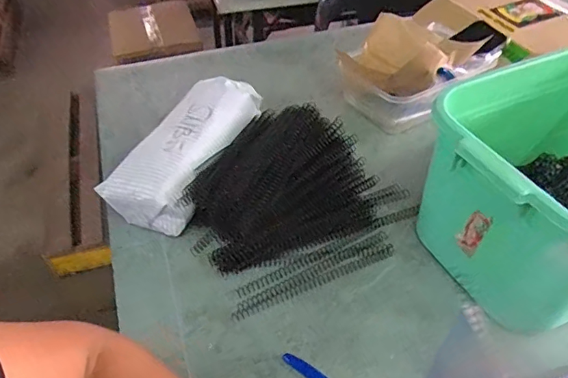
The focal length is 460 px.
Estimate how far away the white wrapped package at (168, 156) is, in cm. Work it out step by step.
Edges: (254, 89), (126, 222)
Physical size ≈ 26.1 cm
Size in the image = √((254 - 126)² + (222 - 89)²) = 185 px
Depth = focal length × physical size / size in the image = 460 × 26.1 / 185 = 64.9 cm
